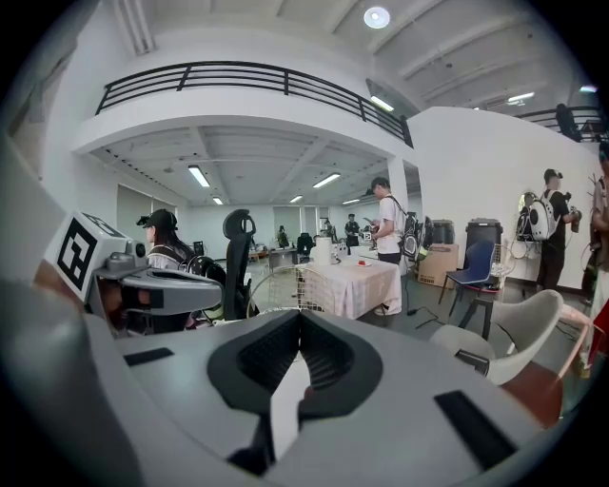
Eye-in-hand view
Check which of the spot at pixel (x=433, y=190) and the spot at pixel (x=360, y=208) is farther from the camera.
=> the spot at pixel (x=360, y=208)
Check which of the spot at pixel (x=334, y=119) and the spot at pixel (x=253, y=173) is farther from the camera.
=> the spot at pixel (x=253, y=173)
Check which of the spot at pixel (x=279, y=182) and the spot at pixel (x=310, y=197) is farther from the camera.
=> the spot at pixel (x=310, y=197)
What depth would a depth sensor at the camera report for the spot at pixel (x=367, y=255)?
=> 2.65 meters
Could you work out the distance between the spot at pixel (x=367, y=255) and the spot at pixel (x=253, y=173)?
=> 3.44 meters
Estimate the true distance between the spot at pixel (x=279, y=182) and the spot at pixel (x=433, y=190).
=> 4.14 meters
